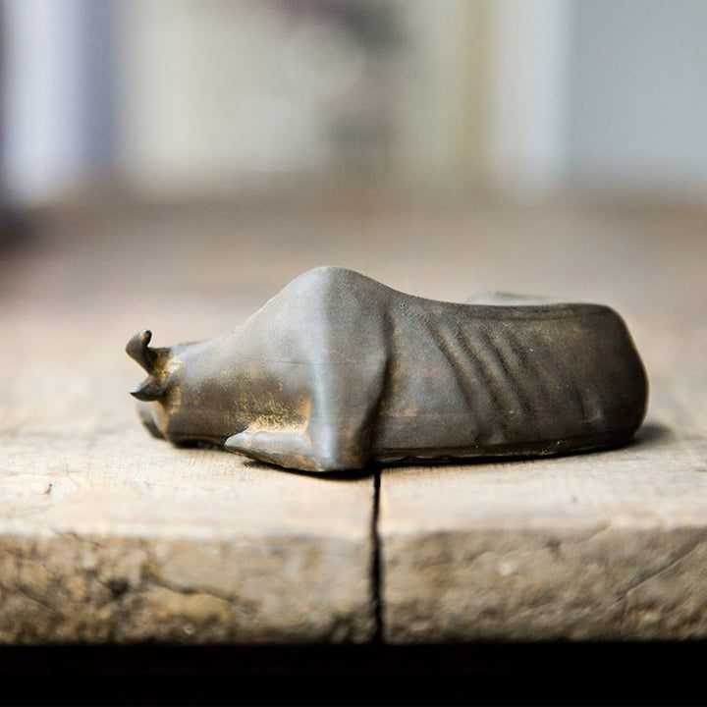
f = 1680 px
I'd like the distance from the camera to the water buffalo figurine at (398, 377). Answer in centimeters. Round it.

Maybe 41 centimeters.

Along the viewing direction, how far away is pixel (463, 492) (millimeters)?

398 millimeters from the camera.

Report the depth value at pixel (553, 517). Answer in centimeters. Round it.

Close to 38 centimeters.

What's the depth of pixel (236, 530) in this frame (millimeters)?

That's 374 millimeters.

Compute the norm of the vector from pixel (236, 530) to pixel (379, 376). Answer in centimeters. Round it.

Looks like 6 centimeters.

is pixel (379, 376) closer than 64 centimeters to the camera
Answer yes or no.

yes

